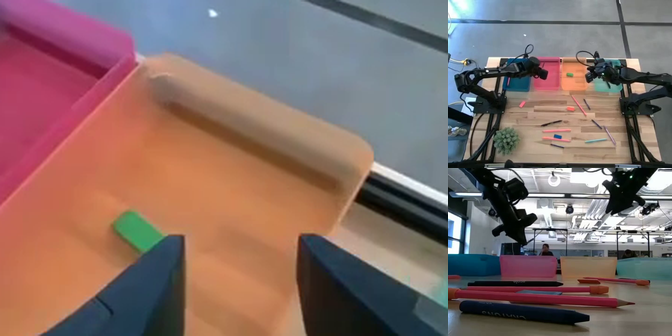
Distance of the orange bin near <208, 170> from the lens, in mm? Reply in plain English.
It's roughly 402 millimetres from the lens.

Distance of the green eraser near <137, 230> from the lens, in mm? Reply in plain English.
It's roughly 361 millimetres from the lens.

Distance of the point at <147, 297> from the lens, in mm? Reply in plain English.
It's roughly 73 millimetres from the lens.

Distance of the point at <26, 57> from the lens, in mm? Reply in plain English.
It's roughly 473 millimetres from the lens.

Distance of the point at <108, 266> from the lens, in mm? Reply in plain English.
It's roughly 352 millimetres from the lens.

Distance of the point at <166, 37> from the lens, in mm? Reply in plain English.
It's roughly 1817 millimetres from the lens.

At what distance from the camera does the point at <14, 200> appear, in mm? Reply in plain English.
I'd estimate 311 millimetres.

